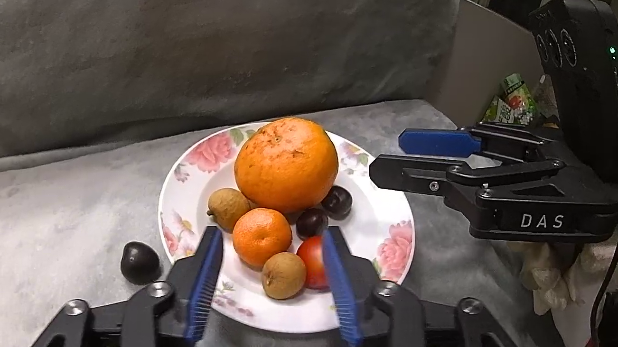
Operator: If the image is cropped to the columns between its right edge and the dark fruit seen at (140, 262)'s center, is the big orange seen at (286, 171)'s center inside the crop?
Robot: Yes.
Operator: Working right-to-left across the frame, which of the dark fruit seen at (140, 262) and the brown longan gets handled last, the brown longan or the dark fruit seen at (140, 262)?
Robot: The dark fruit.
